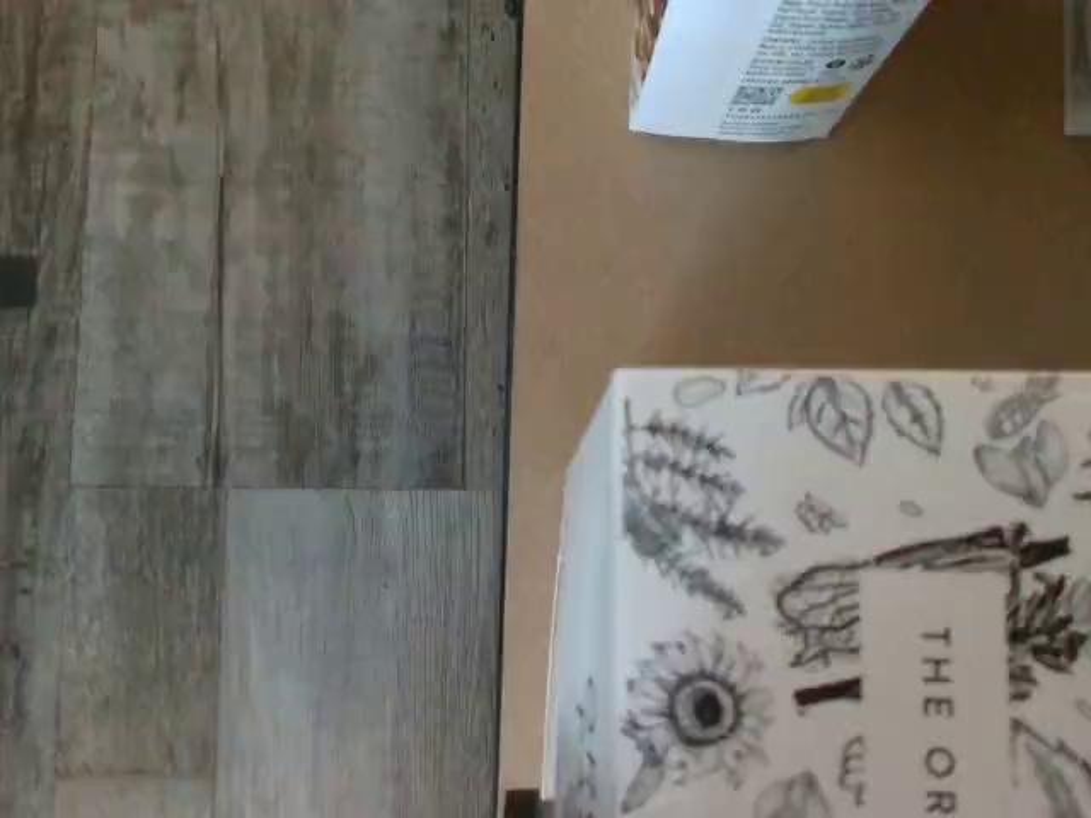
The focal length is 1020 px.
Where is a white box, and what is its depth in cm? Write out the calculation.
Location: (725, 69)
Edge pixels: (633, 70), (875, 70)
Span in the image = 875 − 633 = 242 px
Real span ≈ 6.0 cm
Distance from the camera = focal length × real span / span in the image = 1020 × 6.0 / 242 = 25.3 cm
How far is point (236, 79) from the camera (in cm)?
37.4
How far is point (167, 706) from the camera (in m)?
0.350
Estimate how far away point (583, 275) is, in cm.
29.6
